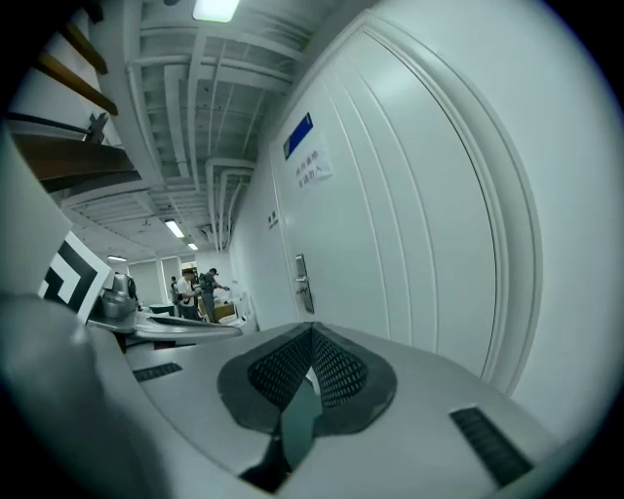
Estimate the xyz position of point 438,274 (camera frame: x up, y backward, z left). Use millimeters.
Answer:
(-56, -315, -318)

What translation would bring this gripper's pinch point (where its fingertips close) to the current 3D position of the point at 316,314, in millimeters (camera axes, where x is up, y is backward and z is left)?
(-287, -672, -15)

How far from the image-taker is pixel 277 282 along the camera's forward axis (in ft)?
3.97

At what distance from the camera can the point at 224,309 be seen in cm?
304.3

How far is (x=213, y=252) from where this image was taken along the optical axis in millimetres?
3804

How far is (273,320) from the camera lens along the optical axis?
59.48 inches

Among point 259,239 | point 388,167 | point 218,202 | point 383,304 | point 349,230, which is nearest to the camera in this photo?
point 388,167

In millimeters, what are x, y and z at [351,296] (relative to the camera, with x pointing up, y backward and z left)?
(-176, -564, -145)

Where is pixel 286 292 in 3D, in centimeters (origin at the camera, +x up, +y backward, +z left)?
(-30.6, -108.5, 21.7)

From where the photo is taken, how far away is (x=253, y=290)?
2.13 metres

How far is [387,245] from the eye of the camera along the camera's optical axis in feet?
1.39

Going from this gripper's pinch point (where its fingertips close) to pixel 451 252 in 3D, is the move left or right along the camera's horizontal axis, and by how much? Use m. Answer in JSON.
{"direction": "right", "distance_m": 0.339}

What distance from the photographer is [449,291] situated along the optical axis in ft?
0.96

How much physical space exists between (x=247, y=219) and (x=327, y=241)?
1.58 meters

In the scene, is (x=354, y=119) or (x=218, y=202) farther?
(x=218, y=202)

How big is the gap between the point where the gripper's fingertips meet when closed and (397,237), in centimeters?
39.1

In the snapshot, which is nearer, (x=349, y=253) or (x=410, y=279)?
(x=410, y=279)

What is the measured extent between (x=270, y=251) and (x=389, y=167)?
3.552 feet

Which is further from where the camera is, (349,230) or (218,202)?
(218,202)

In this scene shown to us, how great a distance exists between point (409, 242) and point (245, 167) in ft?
5.61

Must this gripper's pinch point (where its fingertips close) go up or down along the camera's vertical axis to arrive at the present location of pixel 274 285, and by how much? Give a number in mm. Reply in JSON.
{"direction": "down", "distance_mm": 240}

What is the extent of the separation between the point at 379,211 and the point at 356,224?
10.0 cm

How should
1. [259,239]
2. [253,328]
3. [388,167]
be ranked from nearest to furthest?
[388,167]
[259,239]
[253,328]

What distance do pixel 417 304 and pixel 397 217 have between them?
0.26 meters

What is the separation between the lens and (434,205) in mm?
300

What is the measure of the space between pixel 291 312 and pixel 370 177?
3.320 ft

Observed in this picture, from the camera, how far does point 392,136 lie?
1.111 feet
